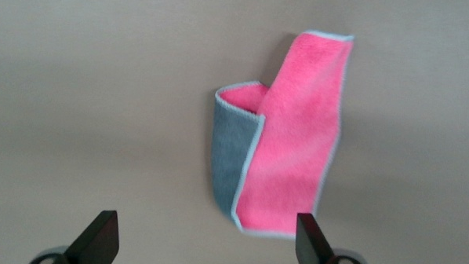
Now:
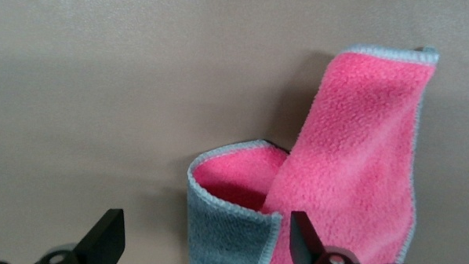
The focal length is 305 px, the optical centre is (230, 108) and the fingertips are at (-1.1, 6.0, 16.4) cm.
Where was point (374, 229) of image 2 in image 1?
[314, 130]
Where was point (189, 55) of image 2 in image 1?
[220, 30]
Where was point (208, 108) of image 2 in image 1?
[228, 61]
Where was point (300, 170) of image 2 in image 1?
[276, 92]
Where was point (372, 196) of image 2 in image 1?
[314, 112]
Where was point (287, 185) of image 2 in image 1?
[269, 101]
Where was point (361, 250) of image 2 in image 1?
[307, 141]
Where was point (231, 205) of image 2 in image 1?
[239, 109]
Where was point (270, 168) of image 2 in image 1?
[260, 96]
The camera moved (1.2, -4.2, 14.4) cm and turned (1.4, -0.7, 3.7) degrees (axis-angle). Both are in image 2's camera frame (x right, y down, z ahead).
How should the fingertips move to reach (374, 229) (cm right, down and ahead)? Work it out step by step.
Match in image 1: (314, 130)
Lens distortion: small
With the camera's turn undone = (314, 130) rotated by (-1.4, 0.7, -3.7) degrees = (320, 132)
Parallax in y = 132 - 229 = -97 px
Pixels from centre = 132 - 108 = 24 px
Depth = (focal length * move down - pixels from centre * move ahead) / parallax = (305 * (-4.2) - 24 * 14.4) / (-97) = (-1281 - 345.6) / (-97) = -1626.6 / (-97) = 16.8 cm
Right of the camera = (x - centre x) * depth / focal length = (374 - 230) * 16.8 / 305 = 7.9 cm
Down from the camera = (y - centre y) * depth / focal length = (229 - 108) * 16.8 / 305 = 6.7 cm
Offset = (right, down, depth) - fingertips = (7.9, 6.7, 16.8) - (-1.1, 6.0, 16.4) = (9.0, 0.7, 0.4) cm
Between the fingers? no
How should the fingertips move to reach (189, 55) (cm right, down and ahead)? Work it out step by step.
Match in image 1: (220, 30)
Lens distortion: small
With the camera's turn undone = (220, 30) rotated by (-1.4, 0.7, -3.7) degrees = (219, 39)
Parallax in x = 219 - 189 = 30 px
Pixels from centre = 219 - 230 = -11 px
Depth = (focal length * move right - pixels from centre * move ahead) / parallax = (305 * 1.2 - (-11) * 14.4) / 30 = (366 - (-158.4)) / 30 = 524.4 / 30 = 17.5 cm
Right of the camera = (x - centre x) * depth / focal length = (189 - 230) * 17.5 / 305 = -2.4 cm
Down from the camera = (y - centre y) * depth / focal length = (55 - 108) * 17.5 / 305 = -3.0 cm
Offset = (right, down, depth) - fingertips = (-2.4, -3.0, 17.5) - (-1.1, 6.0, 16.4) = (-1.3, -9.0, 1.1) cm
Between the fingers? no
